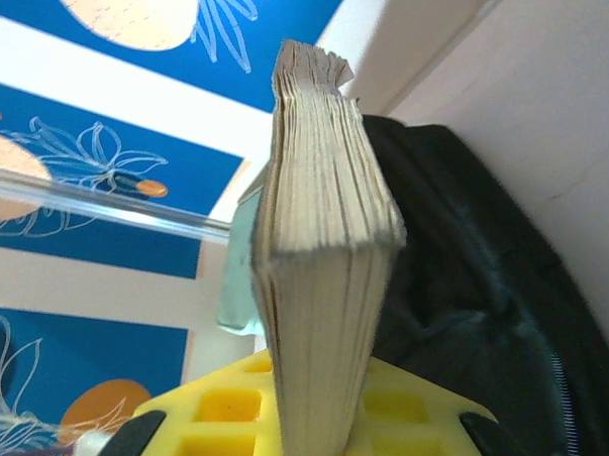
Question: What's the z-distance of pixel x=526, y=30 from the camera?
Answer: 36.3 cm

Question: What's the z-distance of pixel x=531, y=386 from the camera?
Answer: 23.7 cm

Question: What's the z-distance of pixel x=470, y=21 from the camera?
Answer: 45.6 cm

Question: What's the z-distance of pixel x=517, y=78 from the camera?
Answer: 35.9 cm

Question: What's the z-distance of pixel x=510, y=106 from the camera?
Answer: 35.9 cm

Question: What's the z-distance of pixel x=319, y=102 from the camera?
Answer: 6.7 cm

